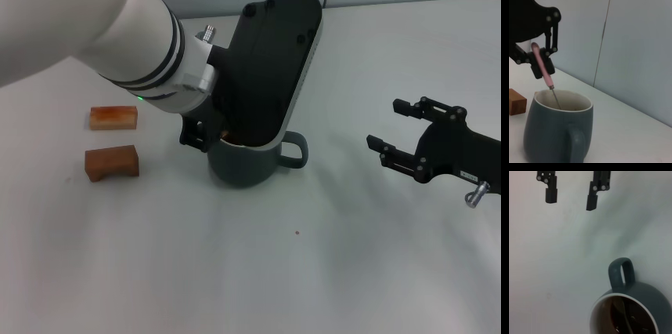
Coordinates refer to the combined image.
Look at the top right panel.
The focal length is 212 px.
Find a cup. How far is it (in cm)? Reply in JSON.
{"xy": [558, 129], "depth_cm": 25.6}
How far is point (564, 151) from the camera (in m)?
0.257
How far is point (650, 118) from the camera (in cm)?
52.2
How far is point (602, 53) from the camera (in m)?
0.645
